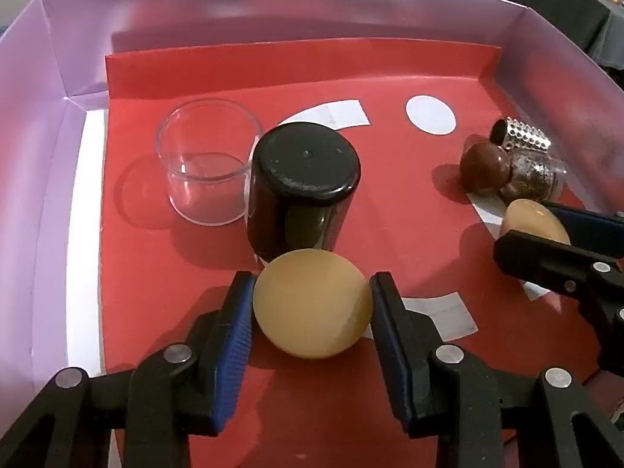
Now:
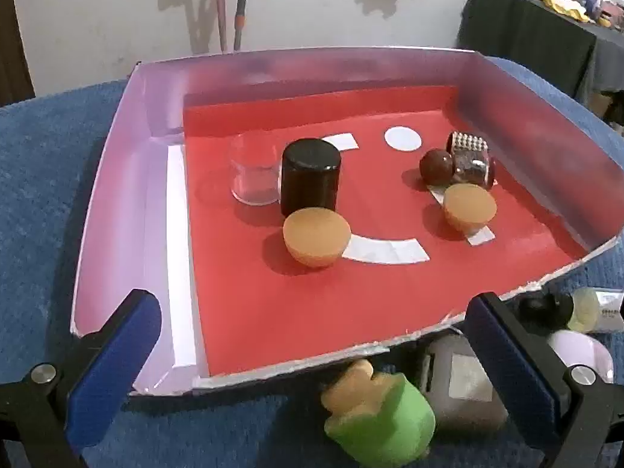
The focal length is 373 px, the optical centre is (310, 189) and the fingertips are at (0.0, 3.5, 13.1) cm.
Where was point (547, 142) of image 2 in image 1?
[601, 135]
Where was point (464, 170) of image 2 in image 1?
[522, 177]
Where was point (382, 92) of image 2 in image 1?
[401, 43]
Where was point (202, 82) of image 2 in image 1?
[143, 14]
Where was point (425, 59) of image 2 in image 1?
[459, 6]
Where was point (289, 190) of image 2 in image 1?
[265, 218]
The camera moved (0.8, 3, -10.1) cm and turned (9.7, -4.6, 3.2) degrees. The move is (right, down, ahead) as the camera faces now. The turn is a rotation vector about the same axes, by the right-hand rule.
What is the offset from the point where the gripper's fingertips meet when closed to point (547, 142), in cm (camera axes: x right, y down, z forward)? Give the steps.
Same point in image 1: (601, 135)
Lens distortion: too large to triangulate
Estimated depth ≈ 26.1 cm
Right of the camera ≈ 19.6 cm
Down from the camera ≈ -3.9 cm
From the fingertips = (right, down, depth) - fingertips = (19.6, -3.9, 26.1) - (0.0, 3.5, 13.1) = (19.6, -7.4, 13.0) cm
Would the fingertips close on that exact spot? no
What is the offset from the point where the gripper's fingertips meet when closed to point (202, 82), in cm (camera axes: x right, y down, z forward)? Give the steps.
Same point in image 1: (143, 14)
Lens distortion: too large to triangulate
Estimated depth ≈ 27.8 cm
Right of the camera ≈ -8.5 cm
Down from the camera ≈ -8.5 cm
From the fingertips = (right, down, depth) - fingertips = (-8.5, -8.5, 27.8) - (0.0, 3.5, 13.1) = (-8.5, -12.0, 14.7) cm
Would the fingertips close on that exact spot? no
